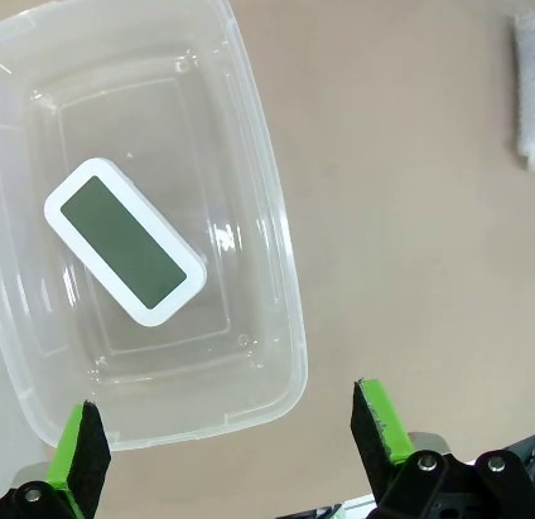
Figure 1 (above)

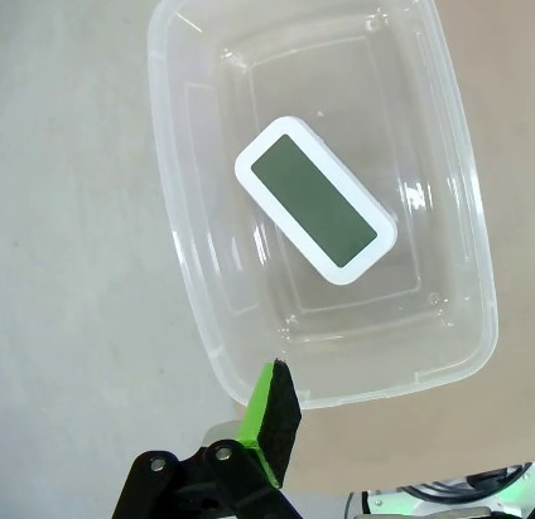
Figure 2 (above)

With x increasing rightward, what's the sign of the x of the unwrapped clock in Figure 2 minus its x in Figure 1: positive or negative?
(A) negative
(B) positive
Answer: (B)
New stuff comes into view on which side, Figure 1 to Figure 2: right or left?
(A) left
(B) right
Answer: (A)
